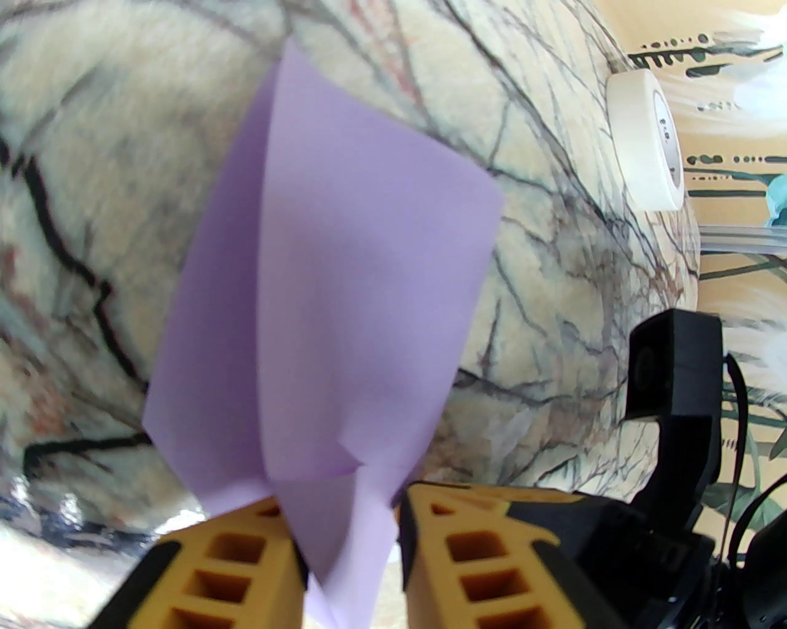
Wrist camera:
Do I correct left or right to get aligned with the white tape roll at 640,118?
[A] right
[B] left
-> [A]
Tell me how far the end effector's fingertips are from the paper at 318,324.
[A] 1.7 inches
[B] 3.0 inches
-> [A]
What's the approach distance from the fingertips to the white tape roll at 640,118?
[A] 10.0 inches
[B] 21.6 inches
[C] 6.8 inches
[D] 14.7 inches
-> [C]
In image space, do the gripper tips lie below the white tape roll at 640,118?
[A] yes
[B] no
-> [A]
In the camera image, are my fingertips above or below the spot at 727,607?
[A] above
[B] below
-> [A]
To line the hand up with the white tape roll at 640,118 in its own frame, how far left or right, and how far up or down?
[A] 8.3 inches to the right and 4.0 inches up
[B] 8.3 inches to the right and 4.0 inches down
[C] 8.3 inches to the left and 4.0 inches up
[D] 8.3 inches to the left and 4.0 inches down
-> [A]
